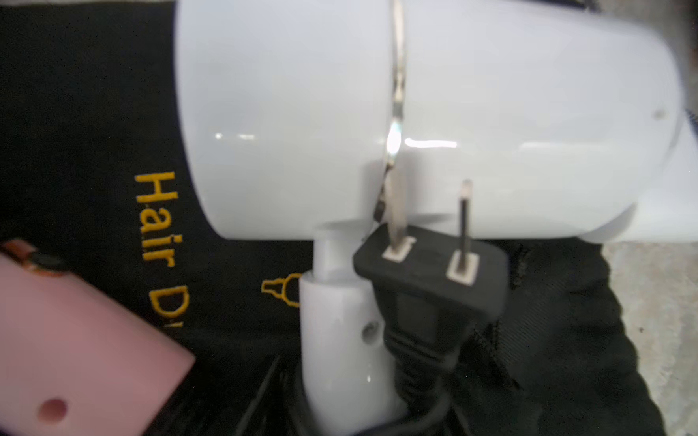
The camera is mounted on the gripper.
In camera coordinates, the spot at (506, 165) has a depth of 6.4 cm.
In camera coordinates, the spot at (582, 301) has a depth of 11.7 cm.
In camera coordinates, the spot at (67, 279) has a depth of 8.1 cm.
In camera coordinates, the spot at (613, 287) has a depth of 13.0 cm.
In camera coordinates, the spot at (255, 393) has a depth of 7.6 cm.
